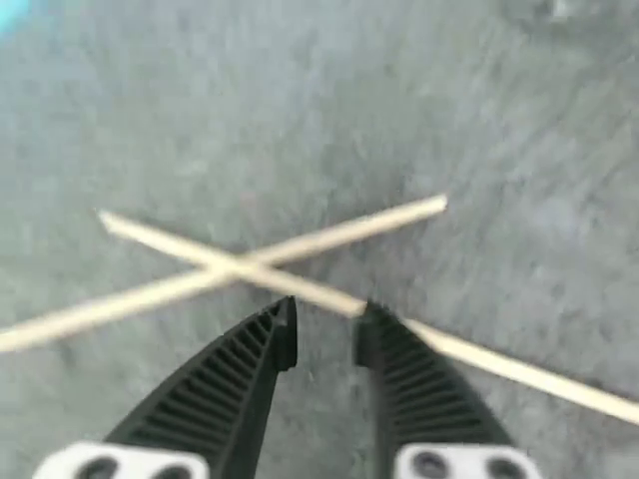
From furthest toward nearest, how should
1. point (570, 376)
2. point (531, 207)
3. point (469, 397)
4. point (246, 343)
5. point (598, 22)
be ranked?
point (598, 22) → point (531, 207) → point (570, 376) → point (246, 343) → point (469, 397)

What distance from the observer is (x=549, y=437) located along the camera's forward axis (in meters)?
0.137

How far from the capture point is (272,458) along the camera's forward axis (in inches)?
5.61

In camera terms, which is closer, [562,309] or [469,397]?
[469,397]

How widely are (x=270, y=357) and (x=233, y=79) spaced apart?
137 millimetres

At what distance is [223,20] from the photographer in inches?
8.43

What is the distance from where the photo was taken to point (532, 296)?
153mm

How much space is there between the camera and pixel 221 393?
9.2 cm

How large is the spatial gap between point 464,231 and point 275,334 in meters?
0.084

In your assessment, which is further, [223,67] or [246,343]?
[223,67]

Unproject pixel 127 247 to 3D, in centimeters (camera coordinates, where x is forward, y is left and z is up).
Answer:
(17.4, 7.8, -0.3)

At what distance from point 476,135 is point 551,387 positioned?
0.313ft

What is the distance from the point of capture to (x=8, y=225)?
0.183m

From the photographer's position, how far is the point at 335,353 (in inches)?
6.00

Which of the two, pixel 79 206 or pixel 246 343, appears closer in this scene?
pixel 246 343

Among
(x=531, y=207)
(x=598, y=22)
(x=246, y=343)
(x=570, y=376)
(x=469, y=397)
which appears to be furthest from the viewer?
(x=598, y=22)

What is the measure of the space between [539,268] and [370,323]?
0.242ft

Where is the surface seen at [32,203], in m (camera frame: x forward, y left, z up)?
(0.186, 0.122, 0.015)

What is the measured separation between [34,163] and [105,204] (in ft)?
0.138

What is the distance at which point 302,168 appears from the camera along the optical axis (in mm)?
180

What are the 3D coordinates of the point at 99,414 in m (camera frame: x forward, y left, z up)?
(0.152, 0.078, -0.059)

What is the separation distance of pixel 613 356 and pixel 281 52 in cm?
17.6

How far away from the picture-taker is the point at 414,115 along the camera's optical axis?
0.184 meters
